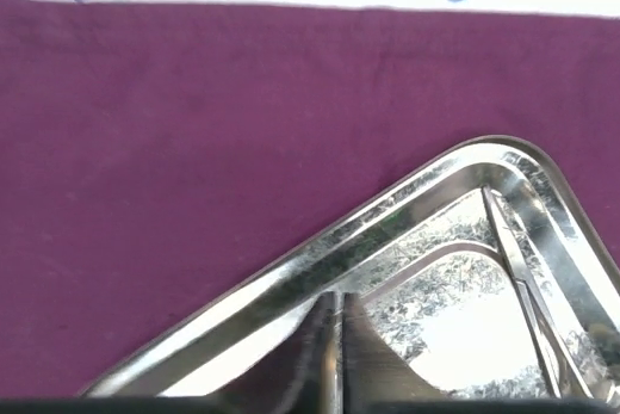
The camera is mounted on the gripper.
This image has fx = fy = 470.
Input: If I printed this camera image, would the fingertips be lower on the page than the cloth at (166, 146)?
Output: Yep.
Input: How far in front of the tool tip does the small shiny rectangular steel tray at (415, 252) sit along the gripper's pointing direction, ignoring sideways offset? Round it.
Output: Around 5 centimeters.
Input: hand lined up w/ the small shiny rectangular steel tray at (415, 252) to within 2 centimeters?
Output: Nope.
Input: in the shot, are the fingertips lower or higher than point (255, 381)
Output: Higher.
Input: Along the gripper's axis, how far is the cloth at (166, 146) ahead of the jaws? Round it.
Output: Around 8 centimeters.
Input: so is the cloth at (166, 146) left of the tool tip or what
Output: Yep.
